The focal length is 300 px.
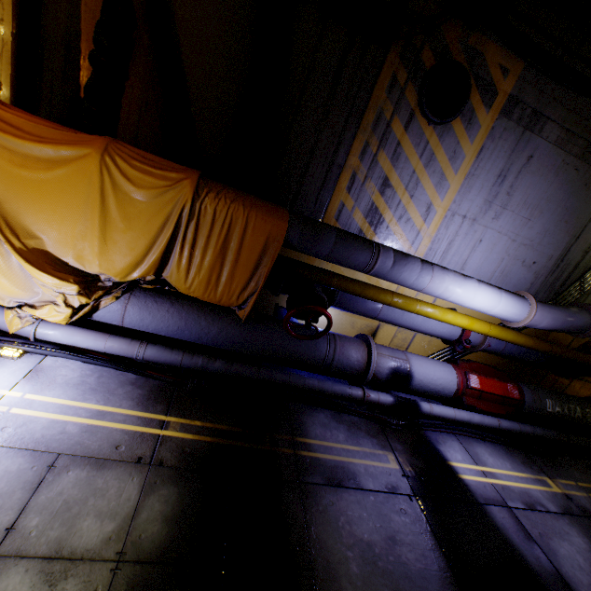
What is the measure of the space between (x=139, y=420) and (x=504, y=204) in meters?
6.64

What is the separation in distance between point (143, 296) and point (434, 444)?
481cm

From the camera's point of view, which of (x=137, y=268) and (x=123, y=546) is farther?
(x=137, y=268)

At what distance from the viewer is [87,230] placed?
11.3ft

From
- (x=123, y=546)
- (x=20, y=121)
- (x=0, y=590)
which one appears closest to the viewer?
(x=0, y=590)

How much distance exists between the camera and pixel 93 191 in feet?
10.8

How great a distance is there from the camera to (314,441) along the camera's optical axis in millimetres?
3772

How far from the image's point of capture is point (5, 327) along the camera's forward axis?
11.1 ft

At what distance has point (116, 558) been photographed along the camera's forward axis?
6.93 feet

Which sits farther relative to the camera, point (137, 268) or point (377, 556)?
point (137, 268)

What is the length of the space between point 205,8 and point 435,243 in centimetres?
496

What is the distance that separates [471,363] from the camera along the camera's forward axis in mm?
5830

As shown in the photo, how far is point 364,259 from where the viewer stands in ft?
13.7

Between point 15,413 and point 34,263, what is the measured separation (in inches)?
61.6

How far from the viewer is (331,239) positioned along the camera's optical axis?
401 centimetres

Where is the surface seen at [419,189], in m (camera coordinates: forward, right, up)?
(5.13, 2.14, 1.82)

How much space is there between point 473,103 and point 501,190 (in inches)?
62.3

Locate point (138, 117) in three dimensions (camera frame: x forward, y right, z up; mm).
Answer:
(4181, -2205, 2492)

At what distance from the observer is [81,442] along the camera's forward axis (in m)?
2.75

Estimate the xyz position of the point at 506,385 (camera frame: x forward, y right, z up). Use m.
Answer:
(5.70, 4.03, -1.72)

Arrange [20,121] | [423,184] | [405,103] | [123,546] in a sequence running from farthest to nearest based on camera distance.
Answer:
[423,184] → [405,103] → [20,121] → [123,546]

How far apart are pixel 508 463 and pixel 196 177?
6296mm

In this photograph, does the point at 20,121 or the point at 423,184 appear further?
the point at 423,184
